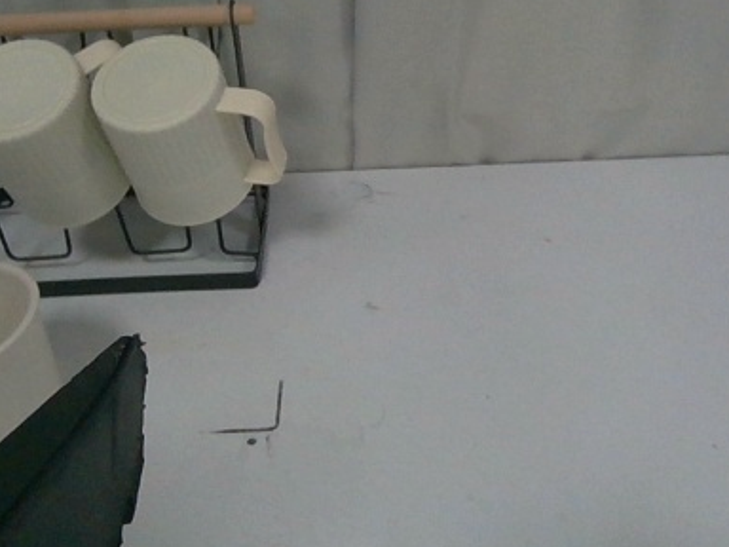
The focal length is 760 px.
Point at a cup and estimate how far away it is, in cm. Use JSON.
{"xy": [168, 113], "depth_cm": 41.8}
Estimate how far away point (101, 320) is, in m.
0.496
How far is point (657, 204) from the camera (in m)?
0.596
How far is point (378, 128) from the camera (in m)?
0.616
